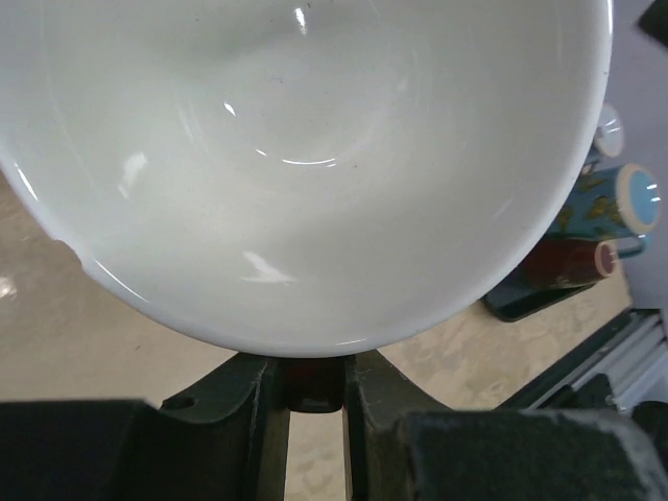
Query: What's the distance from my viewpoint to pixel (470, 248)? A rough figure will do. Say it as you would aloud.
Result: Ten centimetres
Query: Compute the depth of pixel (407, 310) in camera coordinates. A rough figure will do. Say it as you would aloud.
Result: Ten centimetres
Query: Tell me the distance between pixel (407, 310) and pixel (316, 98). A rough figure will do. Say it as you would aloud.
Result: Eight centimetres
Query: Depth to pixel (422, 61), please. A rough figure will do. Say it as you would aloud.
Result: Twelve centimetres
